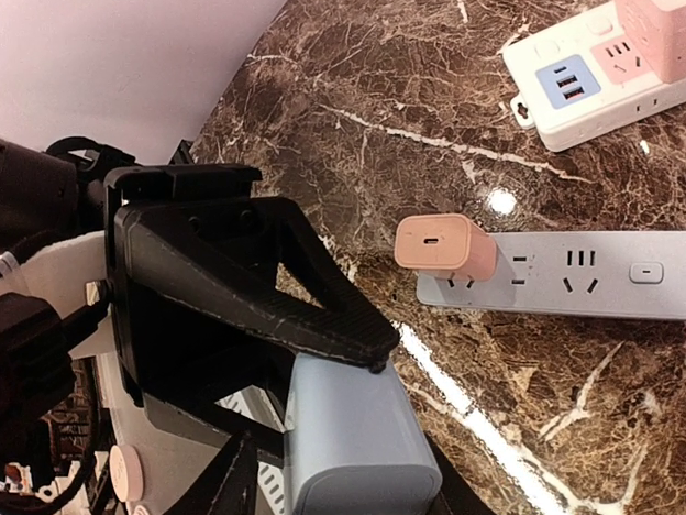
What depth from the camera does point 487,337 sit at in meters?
0.220

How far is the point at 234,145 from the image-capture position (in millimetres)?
482

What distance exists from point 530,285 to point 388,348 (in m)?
0.132

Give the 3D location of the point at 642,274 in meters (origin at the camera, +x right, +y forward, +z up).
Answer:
(0.147, 0.145, -0.008)

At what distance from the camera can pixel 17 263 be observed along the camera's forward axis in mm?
89

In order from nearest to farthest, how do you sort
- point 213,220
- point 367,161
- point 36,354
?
1. point 36,354
2. point 213,220
3. point 367,161

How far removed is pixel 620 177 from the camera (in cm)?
18.2

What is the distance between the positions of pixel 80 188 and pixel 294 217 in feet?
0.442

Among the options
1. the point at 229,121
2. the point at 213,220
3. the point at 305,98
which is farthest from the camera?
the point at 229,121

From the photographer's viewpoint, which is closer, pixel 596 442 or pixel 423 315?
pixel 596 442

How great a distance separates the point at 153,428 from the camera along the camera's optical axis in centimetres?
47.1

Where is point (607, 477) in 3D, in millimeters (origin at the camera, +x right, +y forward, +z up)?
(149, 150, -121)

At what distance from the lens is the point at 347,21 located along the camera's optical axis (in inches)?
15.26

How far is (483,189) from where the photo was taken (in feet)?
0.800

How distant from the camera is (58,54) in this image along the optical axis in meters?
0.402

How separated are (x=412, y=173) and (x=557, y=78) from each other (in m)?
0.132

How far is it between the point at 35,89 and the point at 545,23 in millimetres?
674

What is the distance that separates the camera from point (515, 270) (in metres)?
0.192

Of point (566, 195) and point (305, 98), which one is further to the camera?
point (305, 98)

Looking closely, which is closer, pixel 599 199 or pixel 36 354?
pixel 36 354

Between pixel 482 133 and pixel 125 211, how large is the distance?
0.779ft

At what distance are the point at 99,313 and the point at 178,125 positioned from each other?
0.580 metres

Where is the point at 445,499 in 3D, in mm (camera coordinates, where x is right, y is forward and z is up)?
(20, 62, -47)
